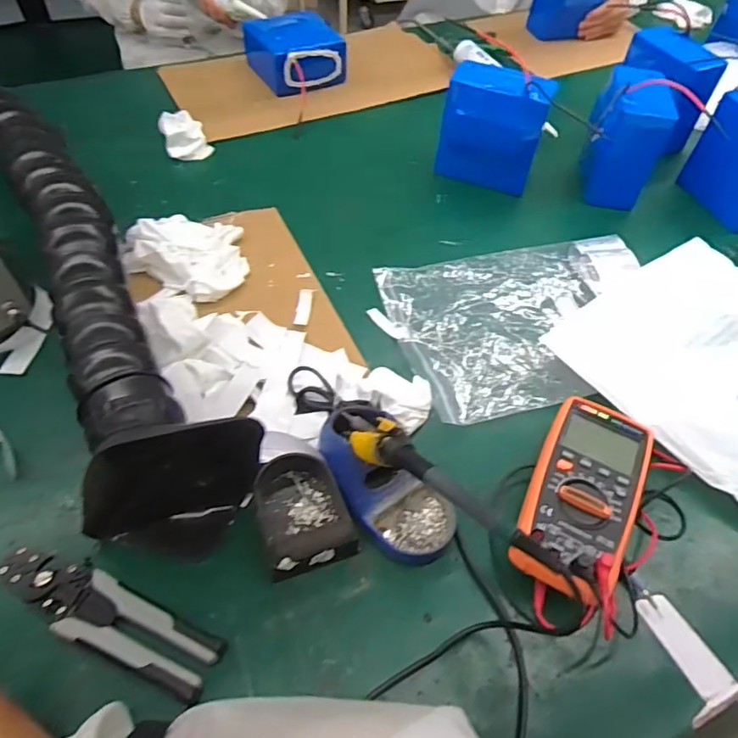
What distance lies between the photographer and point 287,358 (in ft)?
1.97

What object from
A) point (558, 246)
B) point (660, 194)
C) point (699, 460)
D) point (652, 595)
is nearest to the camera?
point (652, 595)

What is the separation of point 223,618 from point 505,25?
4.167ft

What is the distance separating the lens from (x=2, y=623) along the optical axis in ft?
1.34

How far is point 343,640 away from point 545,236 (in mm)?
615

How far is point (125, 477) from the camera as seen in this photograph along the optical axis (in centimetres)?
42.7

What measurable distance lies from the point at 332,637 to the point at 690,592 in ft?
1.01

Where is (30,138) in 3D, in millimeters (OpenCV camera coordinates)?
(-415, -283, 679)

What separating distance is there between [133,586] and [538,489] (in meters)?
0.35

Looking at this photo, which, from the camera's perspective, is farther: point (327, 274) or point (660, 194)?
point (660, 194)

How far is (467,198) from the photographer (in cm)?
81.5

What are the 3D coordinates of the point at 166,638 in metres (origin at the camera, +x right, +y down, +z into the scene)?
(-0.152, 0.202, 0.415)

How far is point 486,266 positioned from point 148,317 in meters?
0.41

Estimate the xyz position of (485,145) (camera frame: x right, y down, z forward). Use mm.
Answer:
(162, -311, 770)

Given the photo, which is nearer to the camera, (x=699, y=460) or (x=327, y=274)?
(x=699, y=460)

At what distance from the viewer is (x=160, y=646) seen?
41.3 centimetres

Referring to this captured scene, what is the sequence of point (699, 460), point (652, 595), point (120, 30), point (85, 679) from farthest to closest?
point (120, 30), point (699, 460), point (652, 595), point (85, 679)

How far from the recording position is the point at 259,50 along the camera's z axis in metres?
0.95

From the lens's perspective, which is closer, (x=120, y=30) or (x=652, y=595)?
(x=652, y=595)

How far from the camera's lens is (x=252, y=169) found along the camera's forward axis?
834mm

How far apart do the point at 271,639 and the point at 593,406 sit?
0.36m

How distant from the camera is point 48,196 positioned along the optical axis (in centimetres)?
57.1

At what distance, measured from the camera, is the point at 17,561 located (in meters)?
0.45
